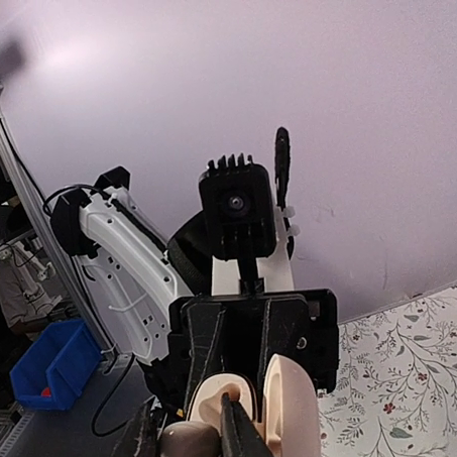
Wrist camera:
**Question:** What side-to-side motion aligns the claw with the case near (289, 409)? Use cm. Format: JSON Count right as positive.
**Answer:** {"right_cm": 2.9}

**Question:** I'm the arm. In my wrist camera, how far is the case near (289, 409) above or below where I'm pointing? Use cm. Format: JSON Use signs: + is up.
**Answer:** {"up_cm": 0.6}

